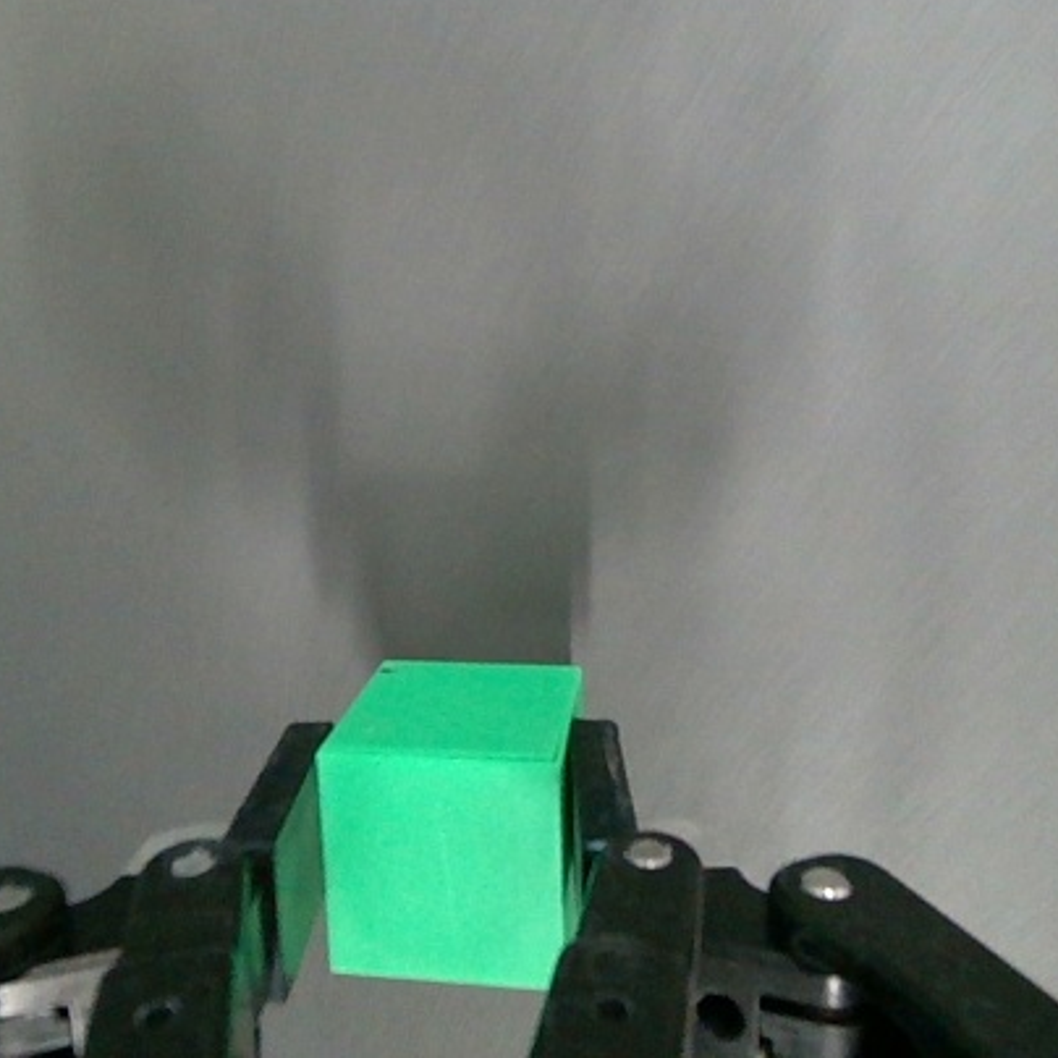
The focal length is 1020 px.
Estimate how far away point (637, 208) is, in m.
0.172
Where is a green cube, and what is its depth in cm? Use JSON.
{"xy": [446, 820], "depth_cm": 13.9}
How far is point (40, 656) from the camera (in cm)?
20.2
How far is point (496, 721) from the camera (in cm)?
15.1
